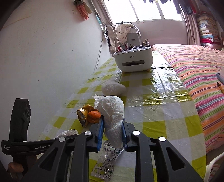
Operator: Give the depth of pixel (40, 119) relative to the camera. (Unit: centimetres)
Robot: 43.2 cm or so.
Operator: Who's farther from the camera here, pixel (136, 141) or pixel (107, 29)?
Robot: Probably pixel (107, 29).
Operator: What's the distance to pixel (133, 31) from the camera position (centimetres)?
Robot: Roughly 149.8 cm from the viewpoint.
